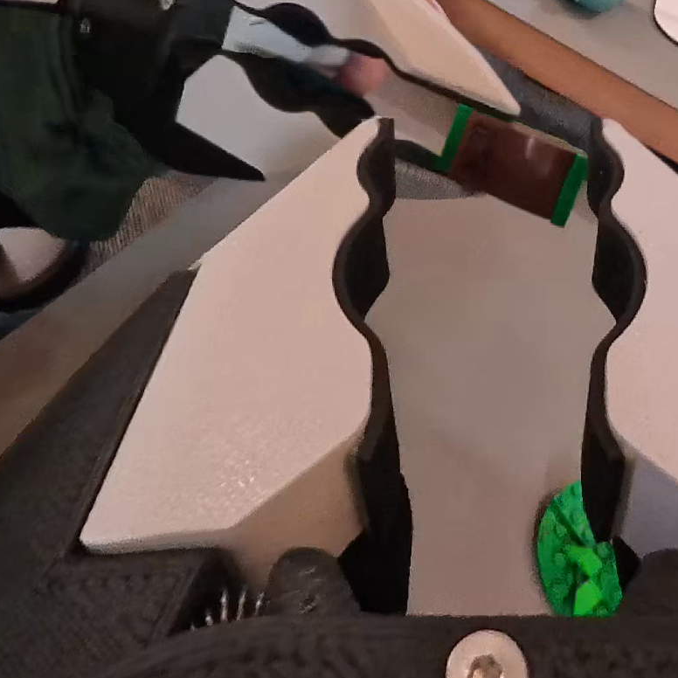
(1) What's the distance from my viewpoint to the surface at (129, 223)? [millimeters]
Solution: About 1142 mm from the camera.
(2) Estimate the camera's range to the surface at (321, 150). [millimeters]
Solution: The camera is 181 mm from the surface at (321, 150).
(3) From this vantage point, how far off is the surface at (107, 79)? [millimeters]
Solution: 232 mm from the camera.
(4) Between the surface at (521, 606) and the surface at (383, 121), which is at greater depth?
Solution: The more distant is the surface at (521, 606).
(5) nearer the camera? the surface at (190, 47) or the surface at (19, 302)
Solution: The surface at (190, 47).
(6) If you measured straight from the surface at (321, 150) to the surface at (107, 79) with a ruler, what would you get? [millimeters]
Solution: Somewhere around 92 mm.
